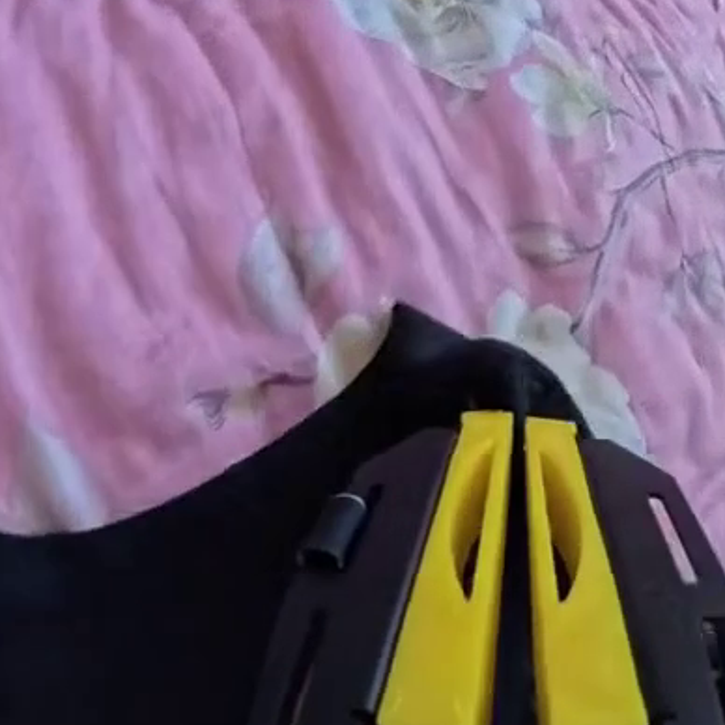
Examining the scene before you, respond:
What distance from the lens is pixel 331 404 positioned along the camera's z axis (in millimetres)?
221

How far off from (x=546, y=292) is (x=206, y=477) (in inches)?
7.33

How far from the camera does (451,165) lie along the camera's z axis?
0.261 metres

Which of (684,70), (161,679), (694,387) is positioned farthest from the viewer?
(684,70)

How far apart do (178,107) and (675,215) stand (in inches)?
11.91

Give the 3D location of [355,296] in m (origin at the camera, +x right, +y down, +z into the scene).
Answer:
(-0.003, -0.029, 0.234)

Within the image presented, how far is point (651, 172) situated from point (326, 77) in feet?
0.714

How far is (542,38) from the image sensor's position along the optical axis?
0.988 ft

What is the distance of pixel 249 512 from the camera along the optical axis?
202mm

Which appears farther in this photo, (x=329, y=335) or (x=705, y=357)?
(x=705, y=357)

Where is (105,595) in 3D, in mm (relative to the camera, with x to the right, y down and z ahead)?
(-102, 82, 182)

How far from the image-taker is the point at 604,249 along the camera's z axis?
27.6 cm

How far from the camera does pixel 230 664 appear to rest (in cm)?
18.4

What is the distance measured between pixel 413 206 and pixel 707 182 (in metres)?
0.249

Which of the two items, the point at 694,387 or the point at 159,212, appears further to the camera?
the point at 694,387

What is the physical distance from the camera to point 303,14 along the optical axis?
0.838ft

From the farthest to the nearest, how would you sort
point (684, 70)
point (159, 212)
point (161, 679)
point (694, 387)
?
point (684, 70) > point (694, 387) > point (159, 212) > point (161, 679)

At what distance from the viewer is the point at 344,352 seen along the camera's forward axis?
22.8 centimetres

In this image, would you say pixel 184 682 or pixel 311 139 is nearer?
pixel 184 682

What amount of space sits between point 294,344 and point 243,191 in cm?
7.1

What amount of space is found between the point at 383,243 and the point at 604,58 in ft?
0.788

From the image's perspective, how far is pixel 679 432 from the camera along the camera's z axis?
0.262 m

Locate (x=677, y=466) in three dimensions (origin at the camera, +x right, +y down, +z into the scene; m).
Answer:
(0.175, 0.058, 0.254)
